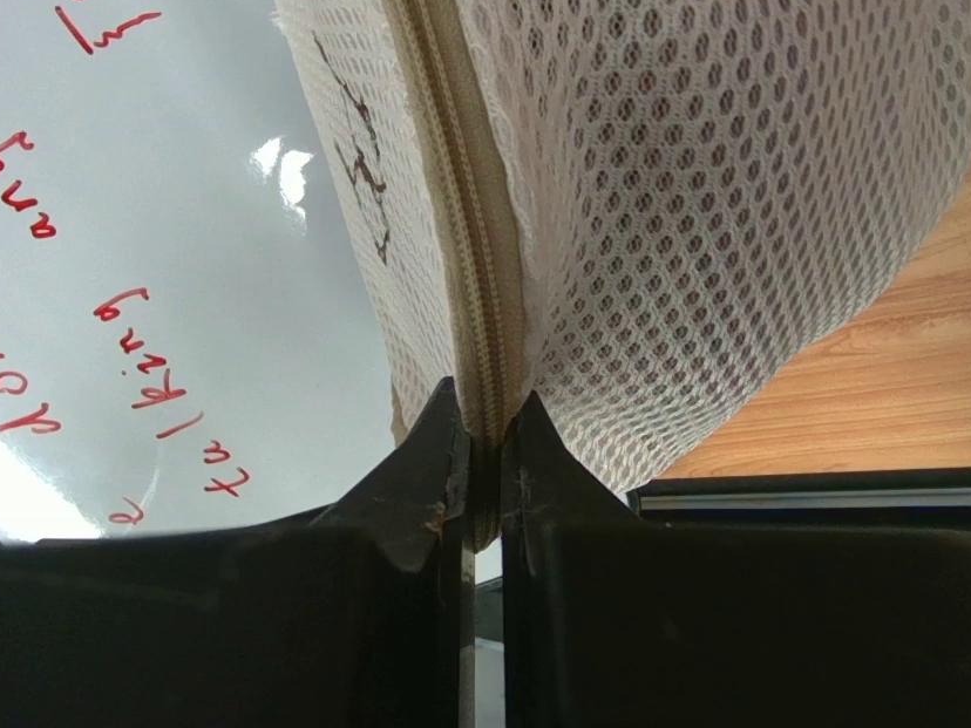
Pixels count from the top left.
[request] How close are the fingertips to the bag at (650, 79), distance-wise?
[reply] Distance is 6.8cm.
